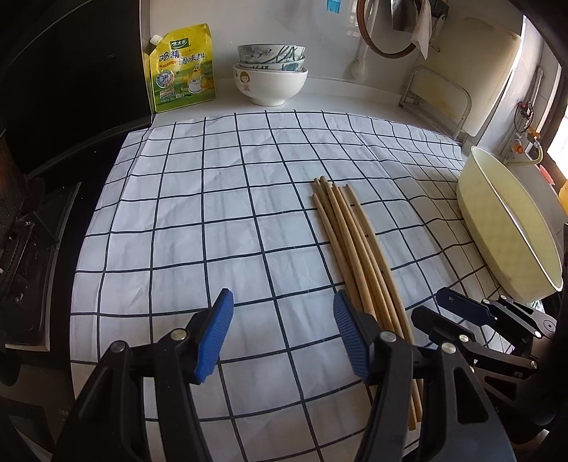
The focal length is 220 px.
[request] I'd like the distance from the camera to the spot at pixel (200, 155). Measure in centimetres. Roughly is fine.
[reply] 24 centimetres
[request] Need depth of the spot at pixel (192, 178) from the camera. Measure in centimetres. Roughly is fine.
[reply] 22 centimetres
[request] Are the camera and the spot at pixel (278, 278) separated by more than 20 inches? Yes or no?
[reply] no
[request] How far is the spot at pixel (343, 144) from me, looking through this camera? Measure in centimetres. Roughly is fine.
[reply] 29 centimetres
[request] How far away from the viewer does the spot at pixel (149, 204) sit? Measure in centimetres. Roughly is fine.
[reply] 19 centimetres
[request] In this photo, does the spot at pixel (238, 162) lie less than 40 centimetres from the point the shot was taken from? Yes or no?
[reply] yes
